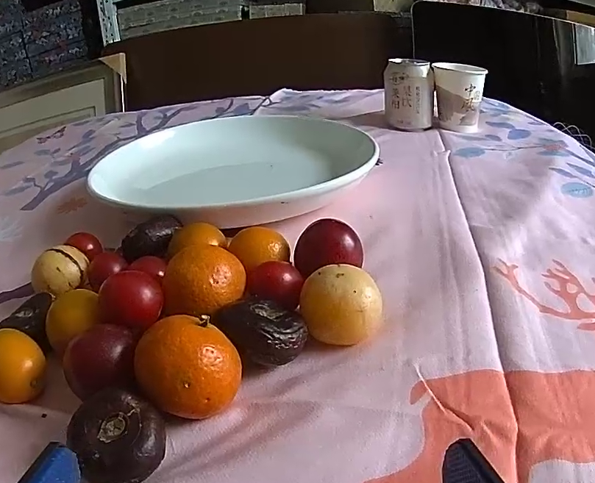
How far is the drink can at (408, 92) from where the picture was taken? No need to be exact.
Its depth is about 541 mm.
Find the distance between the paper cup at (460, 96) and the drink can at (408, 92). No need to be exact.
roughly 66 mm
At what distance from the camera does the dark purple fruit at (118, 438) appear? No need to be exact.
Depth: 148 mm.
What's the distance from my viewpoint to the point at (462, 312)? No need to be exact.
Estimated at 233 mm.
